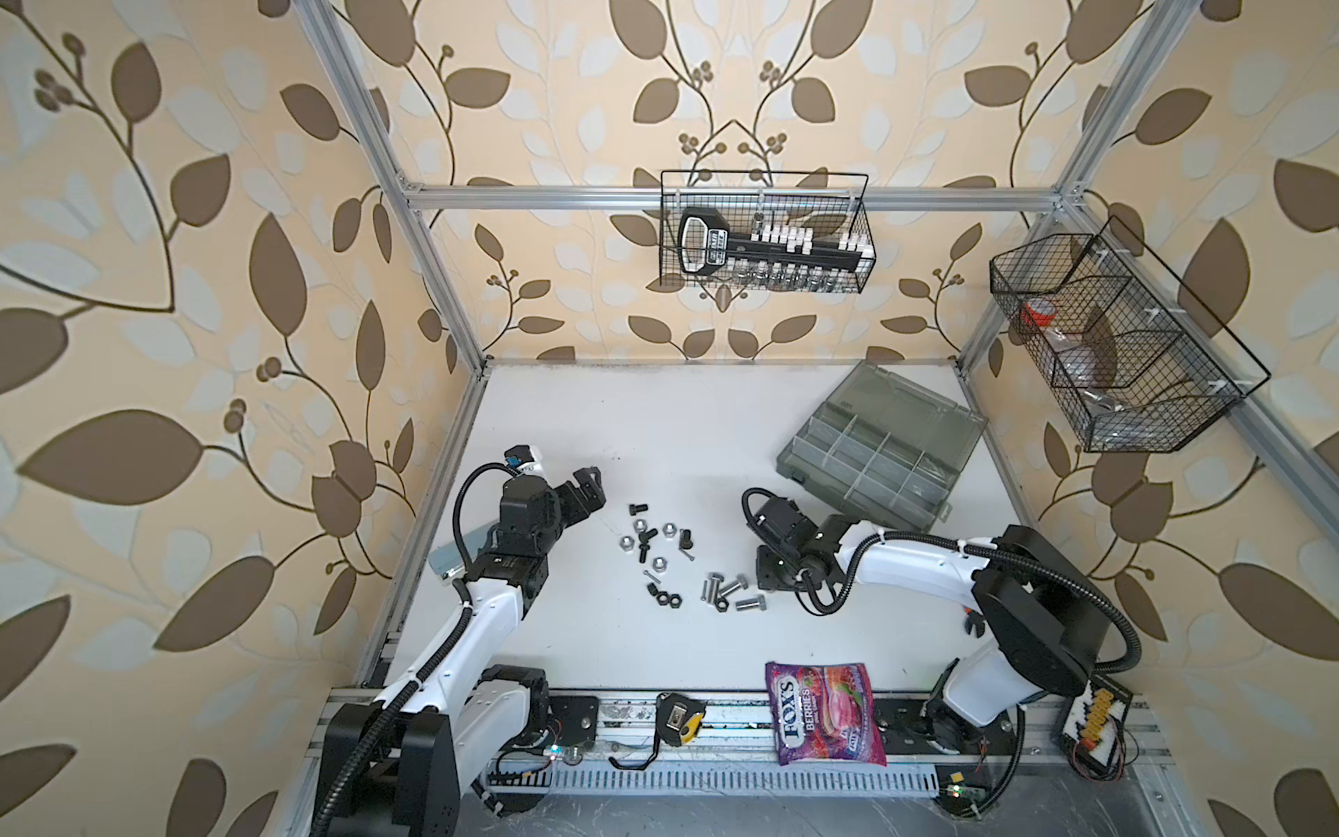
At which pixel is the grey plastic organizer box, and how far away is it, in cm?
(885, 447), 105.9 cm
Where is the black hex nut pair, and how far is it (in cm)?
(663, 598), 87.9 cm
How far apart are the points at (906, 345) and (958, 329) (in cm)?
11.5
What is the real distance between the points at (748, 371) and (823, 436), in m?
0.258
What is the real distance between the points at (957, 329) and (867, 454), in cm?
42.2
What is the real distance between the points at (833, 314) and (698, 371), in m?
0.332
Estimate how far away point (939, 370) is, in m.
1.214
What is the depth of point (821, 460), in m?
1.016
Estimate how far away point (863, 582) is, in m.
0.618
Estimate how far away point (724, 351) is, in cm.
125.0
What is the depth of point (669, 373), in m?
1.217
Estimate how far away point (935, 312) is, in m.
1.153
